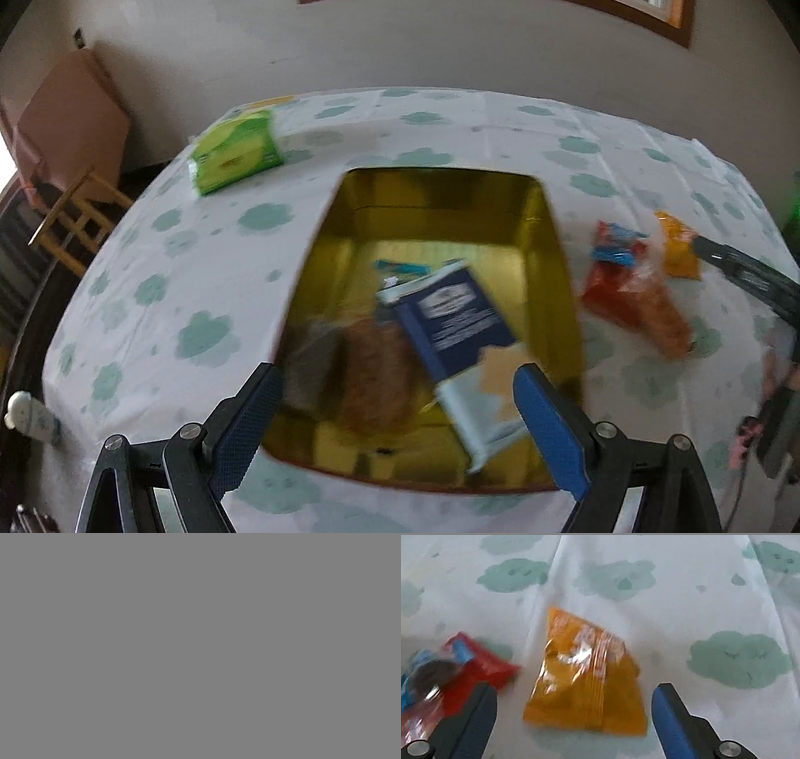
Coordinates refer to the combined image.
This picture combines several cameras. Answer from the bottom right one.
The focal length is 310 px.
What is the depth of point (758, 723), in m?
0.143
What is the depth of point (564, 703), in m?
0.158
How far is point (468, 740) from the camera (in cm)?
8.2
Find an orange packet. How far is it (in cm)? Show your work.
Location: (585, 683)
Opposite edges: (541, 665), (641, 689)
Size in pixels = √((641 - 541)² + (689 - 665)²) = 103 px
Real size ≈ 5.5 cm
Depth = focal length × real size / size in pixels = 310 × 5.5 / 103 = 16.6 cm
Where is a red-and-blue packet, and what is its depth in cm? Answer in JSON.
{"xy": [451, 674], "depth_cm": 17.5}
